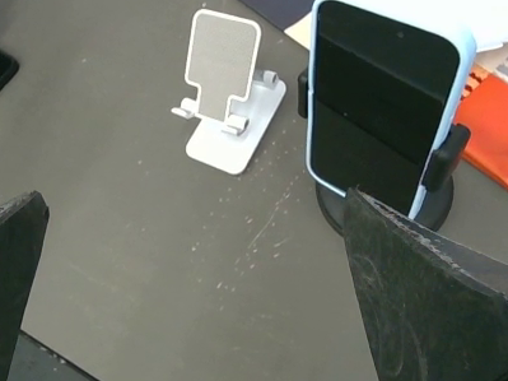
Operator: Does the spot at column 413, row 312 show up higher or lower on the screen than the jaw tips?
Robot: In the picture, the spot at column 413, row 312 appears lower than the jaw tips.
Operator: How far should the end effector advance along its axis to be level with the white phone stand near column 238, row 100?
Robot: Estimated 217mm.
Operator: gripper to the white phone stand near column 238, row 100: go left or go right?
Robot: My answer: right.
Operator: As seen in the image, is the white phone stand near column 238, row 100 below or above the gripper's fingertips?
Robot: In the image, the white phone stand near column 238, row 100 is above the gripper's fingertips.
